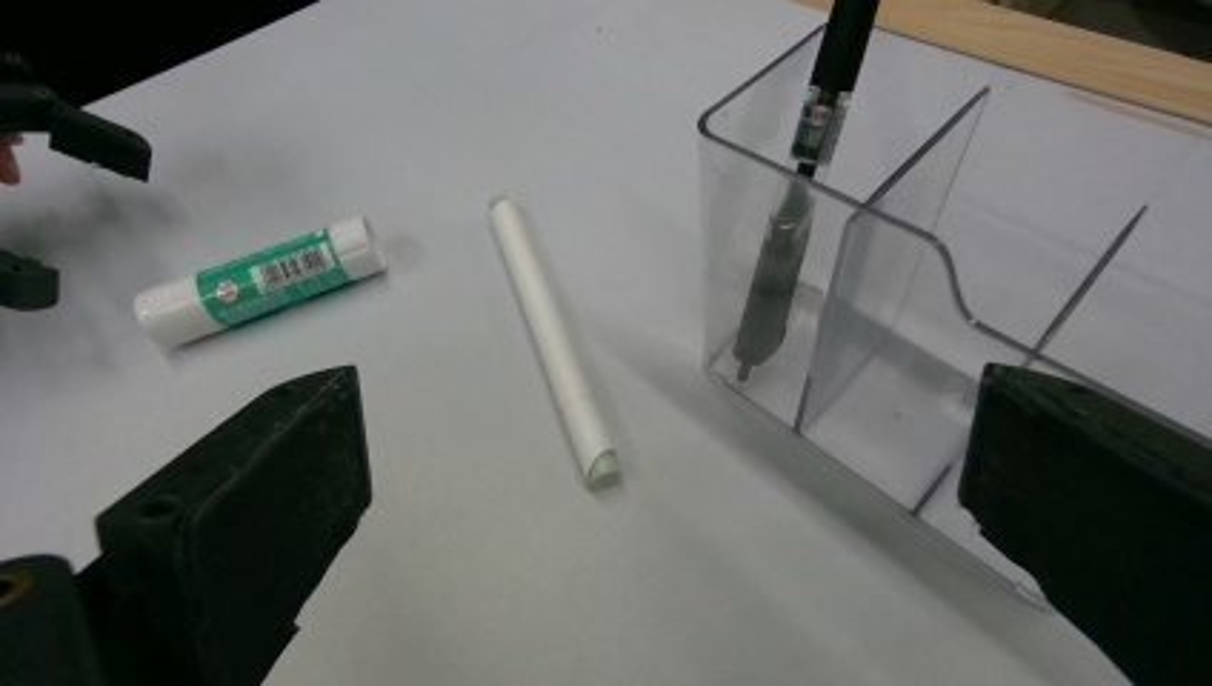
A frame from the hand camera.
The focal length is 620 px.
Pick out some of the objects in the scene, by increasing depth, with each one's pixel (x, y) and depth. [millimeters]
- black pen: [761, 332]; 181 mm
- white paper tube: [573, 398]; 216 mm
- clear plastic organizer: [970, 215]; 252 mm

